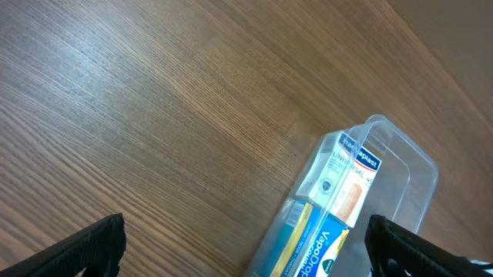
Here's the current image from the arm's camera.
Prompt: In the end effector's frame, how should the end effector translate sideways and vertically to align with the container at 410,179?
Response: 224 mm to the right, then 128 mm down.

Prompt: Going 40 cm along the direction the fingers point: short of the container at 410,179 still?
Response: No.

